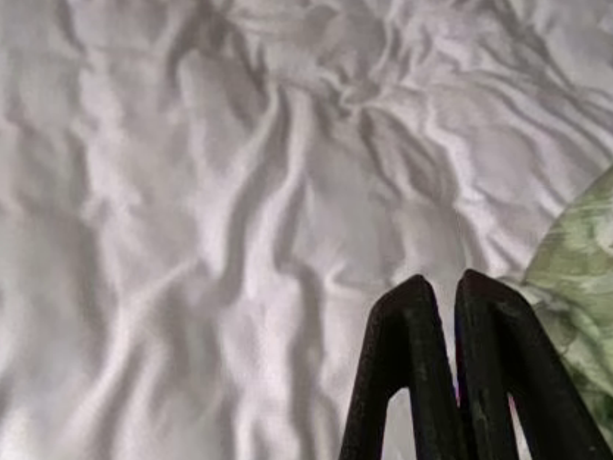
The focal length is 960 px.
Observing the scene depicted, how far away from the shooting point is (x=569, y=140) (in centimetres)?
69.7

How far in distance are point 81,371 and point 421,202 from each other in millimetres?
250

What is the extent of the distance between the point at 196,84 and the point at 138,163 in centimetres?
8.2

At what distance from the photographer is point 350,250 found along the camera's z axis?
600 millimetres

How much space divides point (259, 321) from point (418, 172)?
0.554 ft

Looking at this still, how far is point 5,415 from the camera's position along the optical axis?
0.493 m

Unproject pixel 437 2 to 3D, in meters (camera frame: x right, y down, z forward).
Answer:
(0.104, -0.178, 0.771)

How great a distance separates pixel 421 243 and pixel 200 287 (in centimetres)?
14.8

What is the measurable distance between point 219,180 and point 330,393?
0.529ft

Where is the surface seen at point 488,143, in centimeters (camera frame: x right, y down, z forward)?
(13.0, -6.1, 68.3)

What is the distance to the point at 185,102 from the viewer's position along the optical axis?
651 millimetres

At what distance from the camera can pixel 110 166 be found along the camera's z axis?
607 millimetres

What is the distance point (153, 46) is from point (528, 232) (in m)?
0.287

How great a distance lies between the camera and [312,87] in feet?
2.259

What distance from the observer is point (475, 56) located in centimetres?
73.9

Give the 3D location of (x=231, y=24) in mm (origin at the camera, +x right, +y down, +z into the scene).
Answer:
(-53, -147, 714)

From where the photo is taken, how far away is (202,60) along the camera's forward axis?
68.0 centimetres

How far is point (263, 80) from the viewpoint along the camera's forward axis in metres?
0.682
